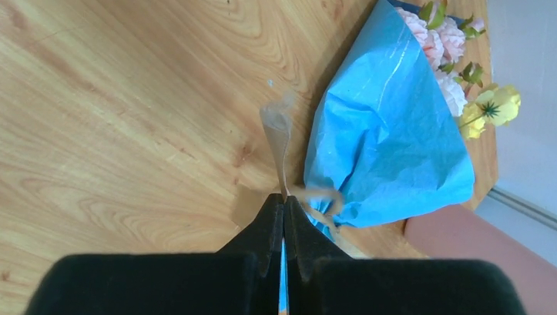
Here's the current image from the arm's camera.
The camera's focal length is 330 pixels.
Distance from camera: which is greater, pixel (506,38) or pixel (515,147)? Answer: pixel (515,147)
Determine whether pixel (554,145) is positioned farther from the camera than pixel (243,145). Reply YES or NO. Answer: YES
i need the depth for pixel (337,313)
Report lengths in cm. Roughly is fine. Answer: approx. 3 cm
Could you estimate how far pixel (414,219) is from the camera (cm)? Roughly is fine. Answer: approx. 65 cm
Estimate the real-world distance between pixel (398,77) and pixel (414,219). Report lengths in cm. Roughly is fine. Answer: approx. 40 cm
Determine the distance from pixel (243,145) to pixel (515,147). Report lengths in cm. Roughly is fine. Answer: approx. 71 cm
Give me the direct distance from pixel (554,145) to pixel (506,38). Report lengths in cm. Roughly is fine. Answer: approx. 28 cm
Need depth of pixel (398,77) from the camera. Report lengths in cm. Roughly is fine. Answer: approx. 34 cm
